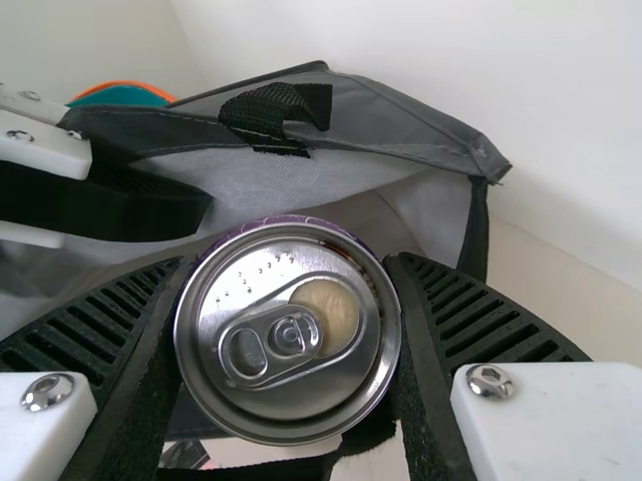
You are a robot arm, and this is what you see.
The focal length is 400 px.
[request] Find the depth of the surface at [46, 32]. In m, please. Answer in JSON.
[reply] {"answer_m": 0.585}
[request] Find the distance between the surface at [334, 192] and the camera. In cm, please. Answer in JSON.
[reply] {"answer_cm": 19.6}
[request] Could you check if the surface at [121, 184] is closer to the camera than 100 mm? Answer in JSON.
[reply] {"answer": false}
